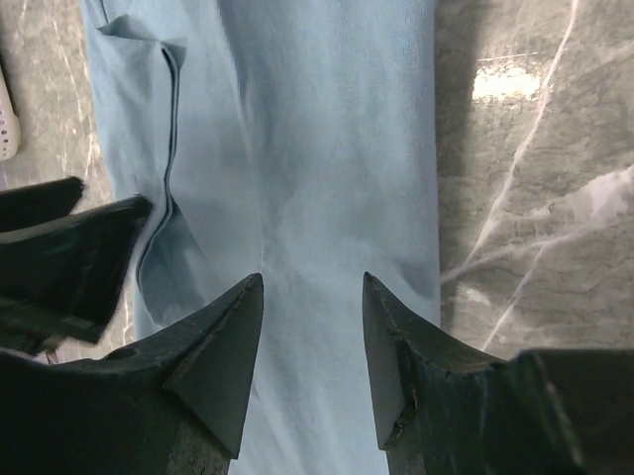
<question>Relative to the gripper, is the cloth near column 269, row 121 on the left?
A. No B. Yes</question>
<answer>B</answer>
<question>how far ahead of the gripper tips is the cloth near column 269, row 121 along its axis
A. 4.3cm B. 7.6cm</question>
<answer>B</answer>
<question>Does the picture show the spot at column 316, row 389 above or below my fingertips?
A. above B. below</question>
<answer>B</answer>
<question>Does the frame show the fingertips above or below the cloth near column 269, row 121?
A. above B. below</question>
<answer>B</answer>
